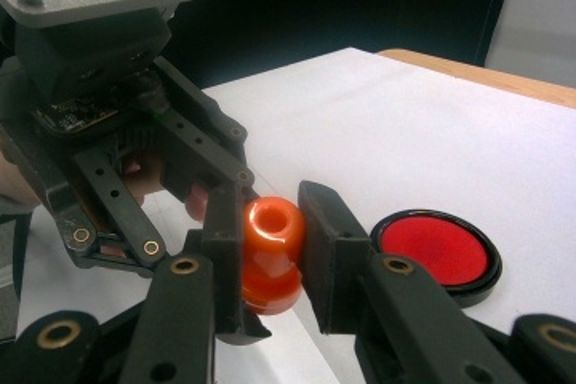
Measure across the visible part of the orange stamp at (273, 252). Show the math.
Physical span ≈ 3.3 cm
Edge pixels: (273, 197), (273, 314)
Apparent span = 314 - 197 = 117 px
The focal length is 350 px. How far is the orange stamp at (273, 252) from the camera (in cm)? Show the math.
Distance from the camera = focal length · physical span / apparent span = 350 · 3.3 / 117 = 9.9 cm
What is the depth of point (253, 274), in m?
0.10
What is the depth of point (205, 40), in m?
0.69
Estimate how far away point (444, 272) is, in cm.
18.8
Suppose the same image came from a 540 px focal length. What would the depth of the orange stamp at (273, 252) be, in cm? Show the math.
Distance from the camera = focal length · physical span / apparent span = 540 · 3.3 / 117 = 15.2 cm
